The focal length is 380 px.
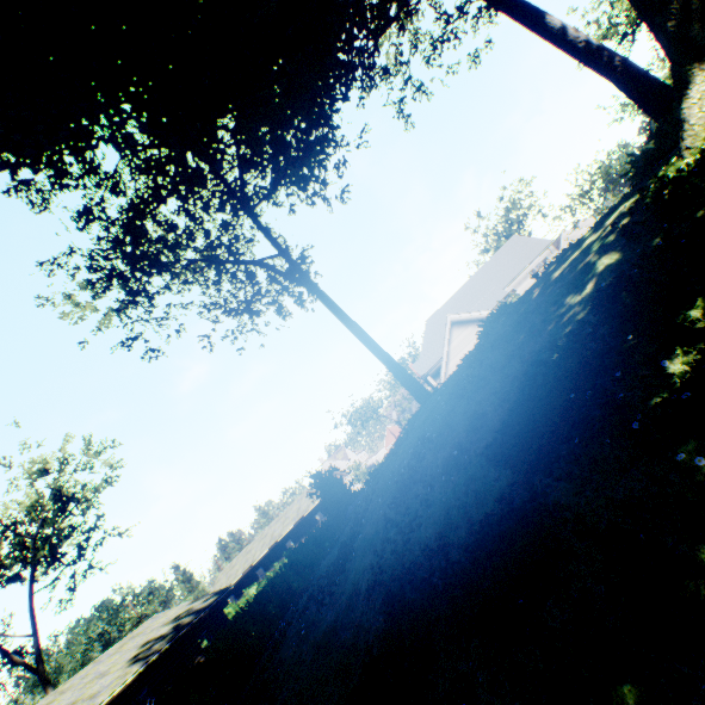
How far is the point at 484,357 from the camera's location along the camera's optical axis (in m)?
9.07

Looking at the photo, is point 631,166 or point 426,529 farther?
point 631,166

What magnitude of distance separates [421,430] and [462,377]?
1.91m

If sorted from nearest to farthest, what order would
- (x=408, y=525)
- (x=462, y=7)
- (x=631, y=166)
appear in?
1. (x=408, y=525)
2. (x=631, y=166)
3. (x=462, y=7)

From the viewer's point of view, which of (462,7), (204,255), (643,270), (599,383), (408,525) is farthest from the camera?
(204,255)

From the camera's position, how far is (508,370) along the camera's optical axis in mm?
7315

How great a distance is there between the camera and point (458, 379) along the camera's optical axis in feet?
33.2

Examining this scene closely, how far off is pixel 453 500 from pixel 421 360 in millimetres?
31049

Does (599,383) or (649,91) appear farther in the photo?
(649,91)

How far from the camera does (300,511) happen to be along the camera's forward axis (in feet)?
150

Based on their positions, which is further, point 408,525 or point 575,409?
point 408,525

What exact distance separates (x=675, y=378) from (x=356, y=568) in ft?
23.0

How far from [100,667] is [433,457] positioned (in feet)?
83.0

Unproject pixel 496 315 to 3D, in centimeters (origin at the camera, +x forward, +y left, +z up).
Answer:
(1574, -599, 151)

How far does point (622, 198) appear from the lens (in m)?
8.16

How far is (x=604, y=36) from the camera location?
2805 cm

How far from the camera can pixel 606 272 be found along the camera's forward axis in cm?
613

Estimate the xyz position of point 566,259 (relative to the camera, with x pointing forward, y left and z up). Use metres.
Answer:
(8.27, -4.65, 2.01)

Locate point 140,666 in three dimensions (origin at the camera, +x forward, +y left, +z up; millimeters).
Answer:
(18519, 10277, -15240)

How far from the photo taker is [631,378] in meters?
4.20

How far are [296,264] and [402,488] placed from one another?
517 inches

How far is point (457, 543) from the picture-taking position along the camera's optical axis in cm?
527

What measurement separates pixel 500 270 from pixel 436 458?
42.9m
